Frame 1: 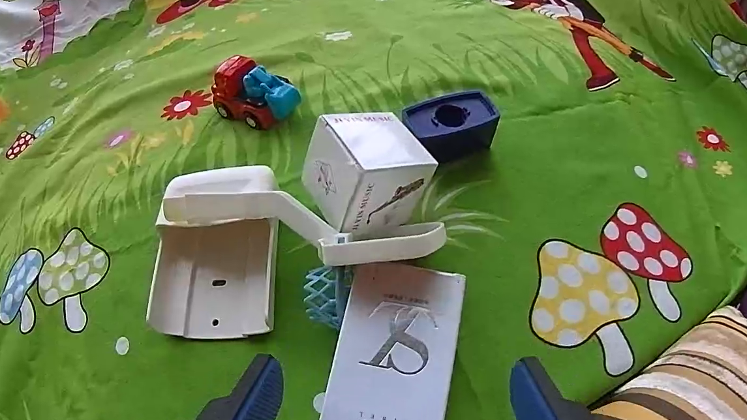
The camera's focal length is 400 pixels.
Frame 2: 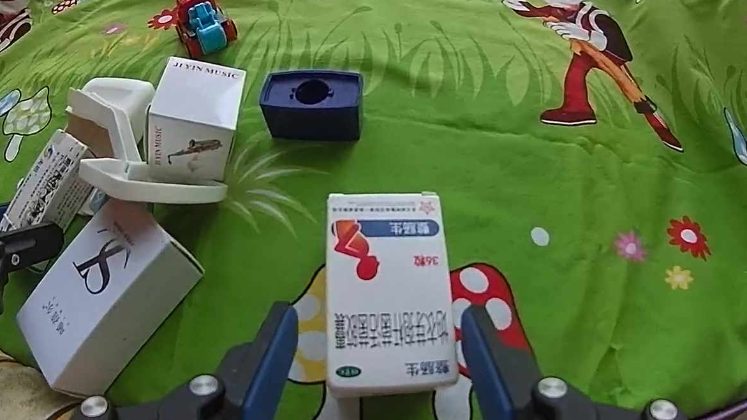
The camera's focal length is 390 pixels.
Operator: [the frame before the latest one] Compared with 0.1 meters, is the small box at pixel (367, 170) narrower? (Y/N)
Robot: Y
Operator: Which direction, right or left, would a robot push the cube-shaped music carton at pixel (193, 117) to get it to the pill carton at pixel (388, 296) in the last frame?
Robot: right
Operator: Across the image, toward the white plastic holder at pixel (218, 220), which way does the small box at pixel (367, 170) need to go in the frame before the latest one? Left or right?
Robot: left
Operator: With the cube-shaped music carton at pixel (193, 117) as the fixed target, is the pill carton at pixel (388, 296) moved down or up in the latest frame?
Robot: up
